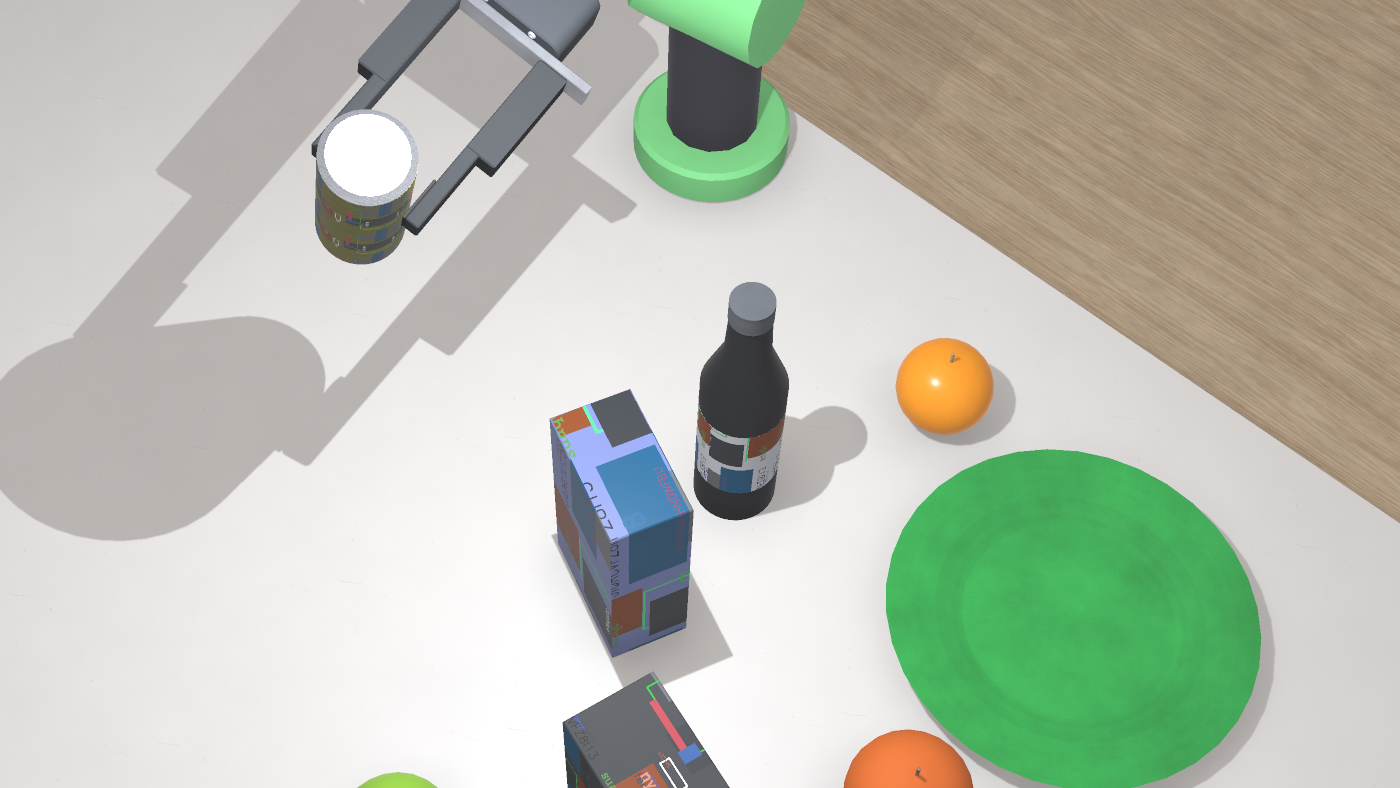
how far is the can at (364,185) from the plate at (1073,619) in real life
Measure in metres. A rough figure will do. 0.6 meters.
What's the camera's distance to the can at (364,185)? Measure in metres. A rough figure will do. 0.9 meters.
Give me the direct distance from the point at (1236,403) to the box at (622,521). Measure in metres. A rough figure will do. 1.4 meters.
Can you measure the bottle at (741,410) to the point at (310,700)? Measure in metres. A rough figure will do. 0.4 meters.
Is the box at (622,521) less than 0.7 meters out from the lens? (yes/no) No.
Can you tell if the point at (1236,403) is closer to the camera than the bottle at (741,410)? (yes/no) No.
whether the point at (1204,379) is farther from the viewer than the point at (654,618)
(yes/no) Yes.
